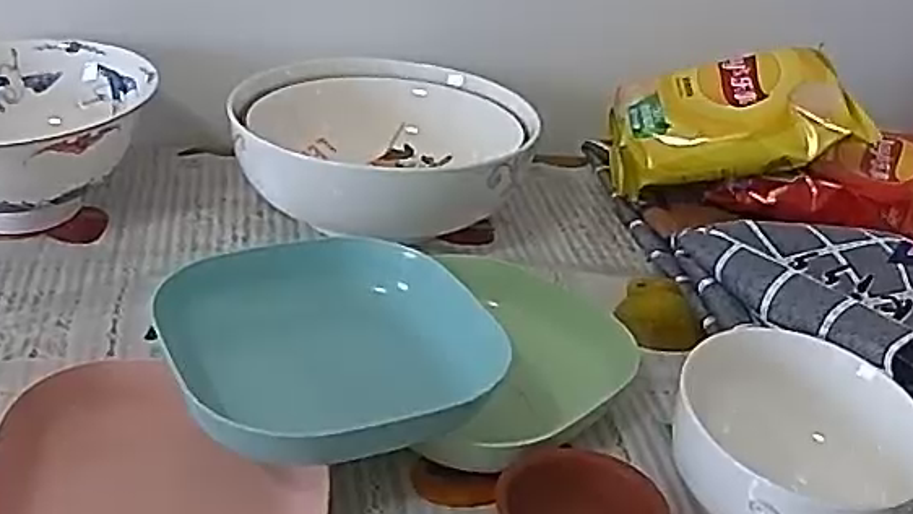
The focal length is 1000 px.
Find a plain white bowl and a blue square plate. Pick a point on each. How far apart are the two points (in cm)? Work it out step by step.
Plain white bowl: pixel (804, 446), depth ≈ 44.6 cm
Blue square plate: pixel (325, 350), depth ≈ 44.4 cm
Offset across the image ≈ 22.8 cm
Depth offset = 44.6 − 44.4 = 0.2 cm
Distance = √(offset across the image² + depth offset²) = √(22.8² + 0.2²) = 22.8 cm
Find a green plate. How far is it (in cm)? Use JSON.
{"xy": [569, 350], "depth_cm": 50.5}
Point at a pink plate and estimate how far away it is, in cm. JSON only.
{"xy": [109, 513], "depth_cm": 39.7}
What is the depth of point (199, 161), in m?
0.677
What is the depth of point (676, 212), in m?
0.658
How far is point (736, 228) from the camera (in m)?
0.572
